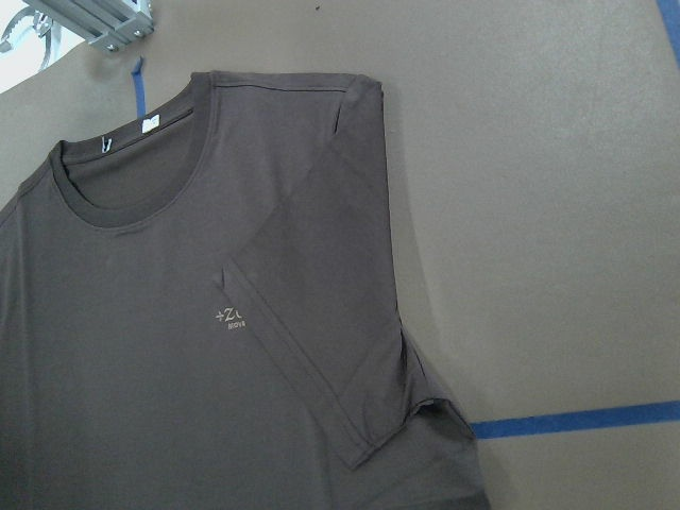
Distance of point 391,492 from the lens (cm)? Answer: Approximately 30.4 cm.
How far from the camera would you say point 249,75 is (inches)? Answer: About 15.8 in.
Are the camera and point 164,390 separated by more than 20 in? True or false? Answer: false
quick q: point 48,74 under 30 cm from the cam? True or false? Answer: false
